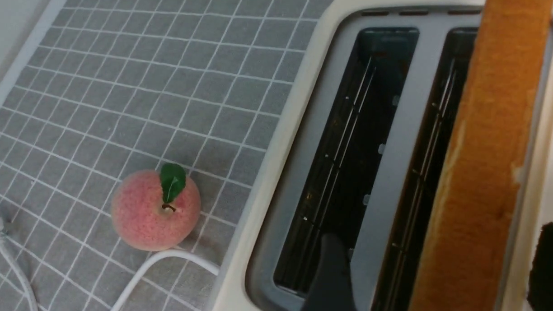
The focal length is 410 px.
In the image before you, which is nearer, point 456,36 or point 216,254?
point 456,36

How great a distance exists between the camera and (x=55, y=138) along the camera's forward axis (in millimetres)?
593

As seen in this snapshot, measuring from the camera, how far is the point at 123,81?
1.871 ft

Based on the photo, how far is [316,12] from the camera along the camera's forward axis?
45.4 centimetres

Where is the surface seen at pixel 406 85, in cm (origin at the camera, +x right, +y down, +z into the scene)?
(5.5, -3.0, 17.4)

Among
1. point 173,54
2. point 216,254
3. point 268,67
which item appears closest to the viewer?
point 216,254

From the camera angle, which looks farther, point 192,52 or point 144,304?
point 192,52

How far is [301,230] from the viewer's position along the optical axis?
0.569ft

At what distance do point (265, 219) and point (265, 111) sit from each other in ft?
0.875

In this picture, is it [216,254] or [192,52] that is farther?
[192,52]

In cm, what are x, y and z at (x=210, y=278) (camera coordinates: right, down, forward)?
(-6.0, 11.3, 37.3)

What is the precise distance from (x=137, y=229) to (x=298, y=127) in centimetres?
23.0

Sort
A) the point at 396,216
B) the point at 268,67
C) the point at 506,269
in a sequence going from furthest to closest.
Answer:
1. the point at 268,67
2. the point at 396,216
3. the point at 506,269

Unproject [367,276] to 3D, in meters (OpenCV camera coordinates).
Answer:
(0.033, 0.045, 0.149)

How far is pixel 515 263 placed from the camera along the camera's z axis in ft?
0.425

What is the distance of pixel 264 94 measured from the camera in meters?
0.440

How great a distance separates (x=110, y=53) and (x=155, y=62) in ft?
0.361

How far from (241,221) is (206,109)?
309 millimetres

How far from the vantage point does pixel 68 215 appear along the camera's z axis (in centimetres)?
50.8

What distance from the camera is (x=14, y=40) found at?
2.436 feet

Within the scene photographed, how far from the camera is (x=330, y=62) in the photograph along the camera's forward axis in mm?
194

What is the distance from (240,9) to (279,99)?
162 mm
